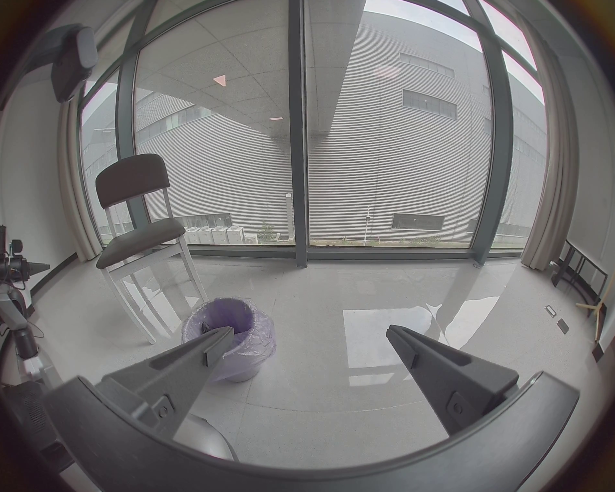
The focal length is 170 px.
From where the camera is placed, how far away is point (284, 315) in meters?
0.74

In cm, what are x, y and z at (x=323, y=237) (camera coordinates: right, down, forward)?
(10.6, -5.7, 110.9)

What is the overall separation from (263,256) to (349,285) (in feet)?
2.08

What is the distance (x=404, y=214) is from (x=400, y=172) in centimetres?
26.0

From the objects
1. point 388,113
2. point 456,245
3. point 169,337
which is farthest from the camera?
point 456,245

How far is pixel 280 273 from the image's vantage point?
102.7 centimetres

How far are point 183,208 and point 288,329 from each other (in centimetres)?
119.2

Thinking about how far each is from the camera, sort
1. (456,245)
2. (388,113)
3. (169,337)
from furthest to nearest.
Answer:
1. (456,245)
2. (388,113)
3. (169,337)

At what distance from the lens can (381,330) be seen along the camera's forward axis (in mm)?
625

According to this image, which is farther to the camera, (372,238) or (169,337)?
(372,238)

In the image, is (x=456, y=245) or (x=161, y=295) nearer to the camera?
(x=161, y=295)

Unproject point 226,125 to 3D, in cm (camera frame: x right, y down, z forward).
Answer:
(-49.8, -73.7, 83.5)

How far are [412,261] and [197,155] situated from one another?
1.64 metres

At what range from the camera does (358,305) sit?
2.540ft

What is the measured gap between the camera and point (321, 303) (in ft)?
2.62

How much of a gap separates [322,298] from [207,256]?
978mm

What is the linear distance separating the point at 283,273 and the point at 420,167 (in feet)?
3.44

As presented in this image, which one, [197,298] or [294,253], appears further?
[294,253]

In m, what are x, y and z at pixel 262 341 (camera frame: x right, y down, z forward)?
(-0.119, 0.254, 0.404)

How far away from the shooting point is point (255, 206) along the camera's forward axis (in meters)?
1.07

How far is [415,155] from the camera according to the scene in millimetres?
798

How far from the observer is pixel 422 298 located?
0.74 metres

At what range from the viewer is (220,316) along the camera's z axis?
0.51 metres
